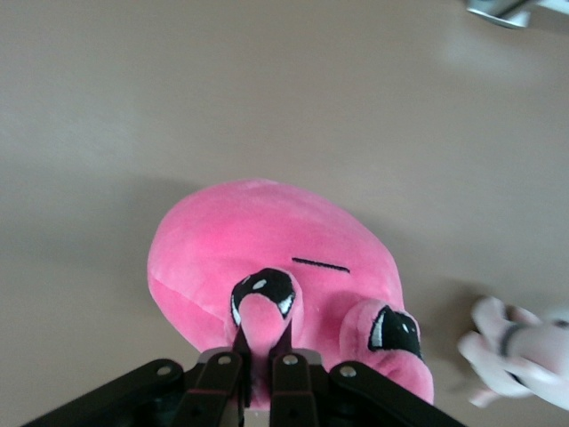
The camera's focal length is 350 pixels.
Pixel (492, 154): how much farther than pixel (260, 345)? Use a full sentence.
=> Pixel (492, 154) is more remote from the camera than pixel (260, 345) by 33.7 centimetres.
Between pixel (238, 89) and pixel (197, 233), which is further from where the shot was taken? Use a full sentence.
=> Of the two, pixel (197, 233) and pixel (238, 89), the farther is pixel (238, 89).
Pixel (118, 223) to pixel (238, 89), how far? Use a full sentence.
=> The distance separating pixel (118, 223) and pixel (238, 89) is roughly 21.4 centimetres.
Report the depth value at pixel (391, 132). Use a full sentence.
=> The z-distance from the camera to pixel (391, 132) is 44.3 centimetres.
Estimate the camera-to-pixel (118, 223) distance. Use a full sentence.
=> Looking through the camera, pixel (118, 223) is about 40.5 centimetres away.
